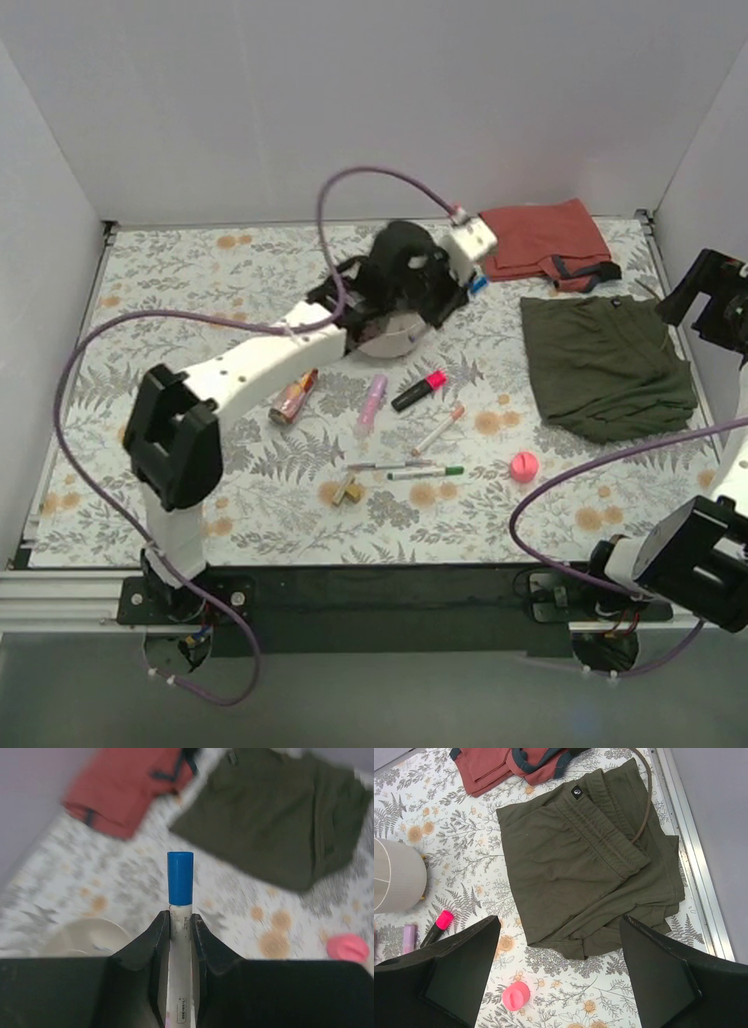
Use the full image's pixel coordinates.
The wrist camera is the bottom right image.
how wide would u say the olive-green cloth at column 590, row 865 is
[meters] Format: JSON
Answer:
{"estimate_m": 0.286}
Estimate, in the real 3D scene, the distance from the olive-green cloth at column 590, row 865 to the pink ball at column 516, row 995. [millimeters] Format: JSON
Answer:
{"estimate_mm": 256}
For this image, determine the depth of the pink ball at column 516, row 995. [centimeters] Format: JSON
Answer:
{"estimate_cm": 39.4}
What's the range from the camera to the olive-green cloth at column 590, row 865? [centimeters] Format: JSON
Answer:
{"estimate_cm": 35.7}
